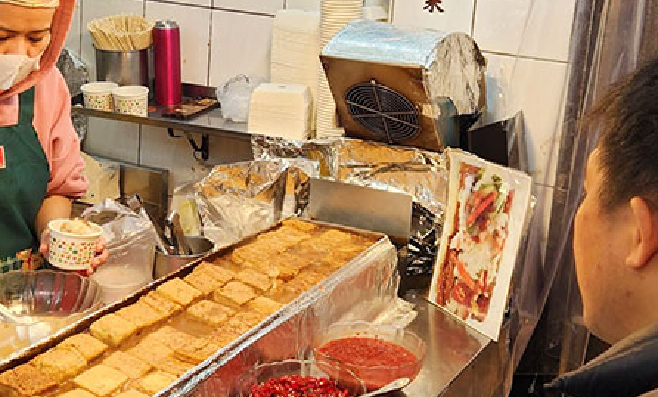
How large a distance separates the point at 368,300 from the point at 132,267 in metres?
0.55

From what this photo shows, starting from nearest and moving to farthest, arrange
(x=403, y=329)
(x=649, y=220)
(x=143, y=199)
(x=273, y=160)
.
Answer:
(x=649, y=220) → (x=403, y=329) → (x=273, y=160) → (x=143, y=199)

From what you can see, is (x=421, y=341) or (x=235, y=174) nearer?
(x=421, y=341)

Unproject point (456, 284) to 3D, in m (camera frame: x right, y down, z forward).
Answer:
(0.30, 0.20, 2.38)

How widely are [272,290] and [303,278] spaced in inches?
4.4

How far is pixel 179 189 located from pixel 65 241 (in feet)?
2.92

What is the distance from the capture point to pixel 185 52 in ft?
10.8

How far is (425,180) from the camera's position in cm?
250

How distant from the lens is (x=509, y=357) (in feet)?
8.26

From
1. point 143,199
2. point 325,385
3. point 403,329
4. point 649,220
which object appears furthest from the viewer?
point 143,199

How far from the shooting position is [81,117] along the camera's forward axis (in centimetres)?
344

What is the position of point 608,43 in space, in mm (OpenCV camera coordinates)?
(726, -409, 2610)

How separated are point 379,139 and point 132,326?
3.00 ft

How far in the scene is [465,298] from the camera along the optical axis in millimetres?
2358

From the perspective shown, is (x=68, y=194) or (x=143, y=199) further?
(x=143, y=199)

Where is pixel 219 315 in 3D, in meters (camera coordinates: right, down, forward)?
(-0.22, 0.23, 1.93)

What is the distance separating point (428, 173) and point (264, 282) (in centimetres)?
59

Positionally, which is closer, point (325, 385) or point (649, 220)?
point (649, 220)

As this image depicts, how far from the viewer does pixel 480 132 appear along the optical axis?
8.06 ft

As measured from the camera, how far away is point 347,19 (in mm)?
2742

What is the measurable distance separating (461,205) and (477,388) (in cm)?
42

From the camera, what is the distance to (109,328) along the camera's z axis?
1.78 m

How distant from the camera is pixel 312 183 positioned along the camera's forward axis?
2604mm
